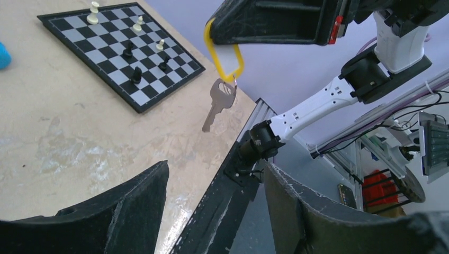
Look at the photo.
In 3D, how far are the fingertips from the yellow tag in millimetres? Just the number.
77

